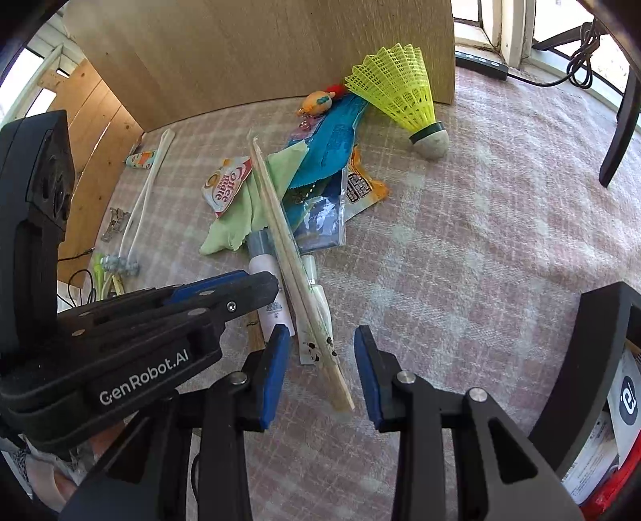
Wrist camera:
Between the chopsticks located at <299, 293> and point <239, 125>, the one lying at greater depth is point <239, 125>.
Looking at point <125, 261> and point <177, 138>, the one further back is point <177, 138>.
From the lens, point <308, 346> is about 13.8 cm away.
The Euclidean distance from point <450, 438> to the chopsticks located at <299, 293> measures 13.1 cm.
